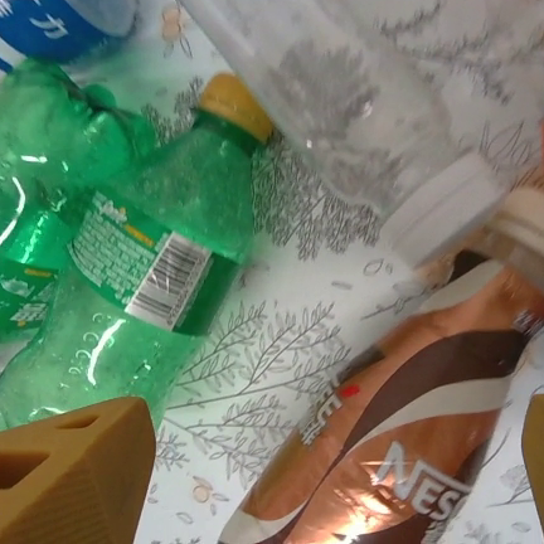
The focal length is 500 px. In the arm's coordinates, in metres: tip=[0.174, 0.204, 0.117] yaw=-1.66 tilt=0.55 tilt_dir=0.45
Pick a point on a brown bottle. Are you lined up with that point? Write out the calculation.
Brown bottle: pixel (423, 407)
Where the gripper would land: (400, 353)
Offset right in the image ≈ 0.008 m
Offset up in the image ≈ -0.014 m
Image right, in the arm's axes = (cos(yaw), sin(yaw)) = (cos(-1.66), sin(-1.66)) = (-0.089, -0.996)
Image up, in the arm's axes = (-sin(yaw), cos(yaw)) = (0.996, -0.089)
Move = offset right × image right + offset up × image up = 0.008 × (-0.089, -0.996) + (-0.014) × (0.996, -0.089) = (-0.015, -0.007) m
Target = tip + move = (0.174, 0.204) + (-0.015, -0.007) = (0.159, 0.197) m
Length of the move = √((-0.015)² + (-0.007)²) = 0.017 m
Lined up (within 0.02 m)? 0.017 < 0.02, so yes
